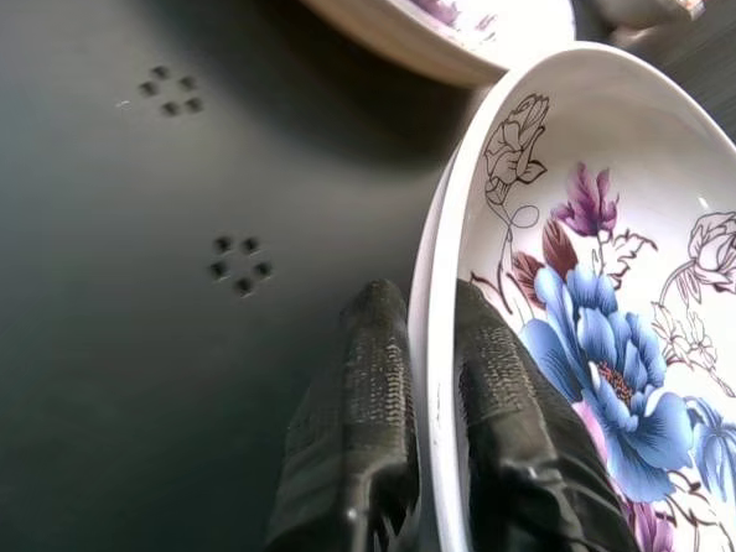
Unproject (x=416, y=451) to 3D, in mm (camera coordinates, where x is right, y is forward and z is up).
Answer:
(6, 62, -21)

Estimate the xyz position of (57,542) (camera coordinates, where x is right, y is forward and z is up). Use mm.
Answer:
(-53, 88, -46)

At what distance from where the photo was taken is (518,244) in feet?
0.461

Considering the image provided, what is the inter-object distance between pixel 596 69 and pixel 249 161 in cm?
9.8

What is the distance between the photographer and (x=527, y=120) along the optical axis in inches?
5.20

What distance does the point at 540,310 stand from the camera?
13.9 cm

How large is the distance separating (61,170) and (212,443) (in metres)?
0.069

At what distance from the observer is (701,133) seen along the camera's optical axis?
162 millimetres

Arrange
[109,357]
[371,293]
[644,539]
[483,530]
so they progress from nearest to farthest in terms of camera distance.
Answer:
[483,530], [371,293], [109,357], [644,539]

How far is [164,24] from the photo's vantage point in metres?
0.145

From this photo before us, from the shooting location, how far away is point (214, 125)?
140 millimetres

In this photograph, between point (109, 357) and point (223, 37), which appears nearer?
point (109, 357)

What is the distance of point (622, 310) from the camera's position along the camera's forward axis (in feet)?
0.537

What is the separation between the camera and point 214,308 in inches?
4.72

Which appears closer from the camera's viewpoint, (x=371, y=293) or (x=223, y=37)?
(x=371, y=293)

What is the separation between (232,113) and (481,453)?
12.2cm

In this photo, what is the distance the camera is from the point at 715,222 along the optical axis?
17.3cm

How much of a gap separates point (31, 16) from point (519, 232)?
0.450ft

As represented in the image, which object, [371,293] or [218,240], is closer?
[371,293]

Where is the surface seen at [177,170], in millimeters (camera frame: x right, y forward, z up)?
(-49, 128, 27)

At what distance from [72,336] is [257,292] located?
0.042 meters

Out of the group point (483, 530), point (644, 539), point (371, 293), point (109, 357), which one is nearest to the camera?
point (483, 530)

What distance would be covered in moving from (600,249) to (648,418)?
2.12 inches
